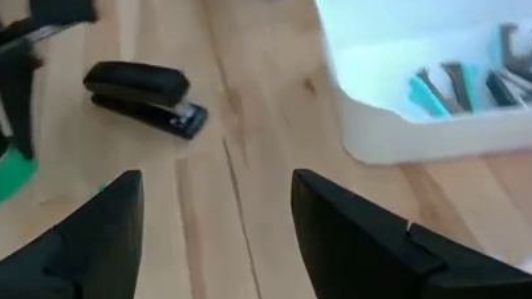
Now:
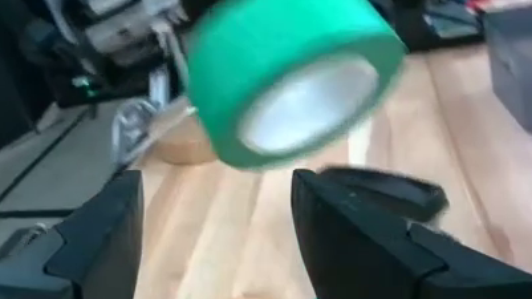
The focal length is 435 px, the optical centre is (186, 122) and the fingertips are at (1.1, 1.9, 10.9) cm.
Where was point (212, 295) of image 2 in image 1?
[16, 213]
